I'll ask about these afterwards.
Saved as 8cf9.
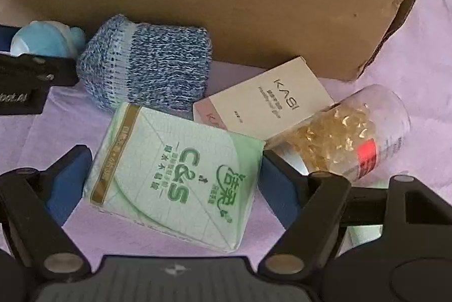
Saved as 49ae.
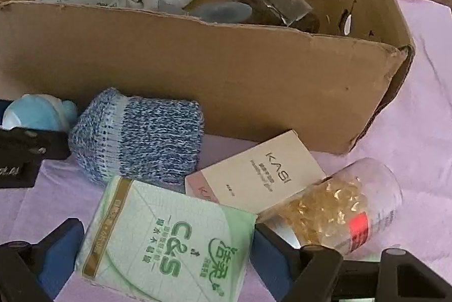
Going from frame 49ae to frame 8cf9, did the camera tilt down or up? Down
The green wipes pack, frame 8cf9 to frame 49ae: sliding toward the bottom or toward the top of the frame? Toward the bottom
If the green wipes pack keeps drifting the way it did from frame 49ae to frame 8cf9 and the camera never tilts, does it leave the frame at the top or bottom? Top
